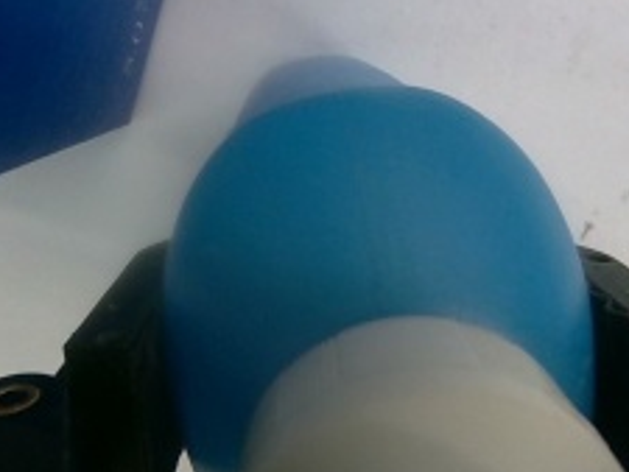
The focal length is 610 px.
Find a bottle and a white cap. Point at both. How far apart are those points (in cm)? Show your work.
Bottle: pixel (381, 350), depth ≈ 6.1 cm
White cap: pixel (431, 467), depth ≈ 5.0 cm
Offset across the image ≈ 0.8 cm
Depth offset = 6.1 - 5.0 = 1.1 cm
Distance = √(offset across the image² + depth offset²) = √(0.8² + 1.1²) = 1.4 cm
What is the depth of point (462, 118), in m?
0.087
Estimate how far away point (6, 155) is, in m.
0.116
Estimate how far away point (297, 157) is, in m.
0.080
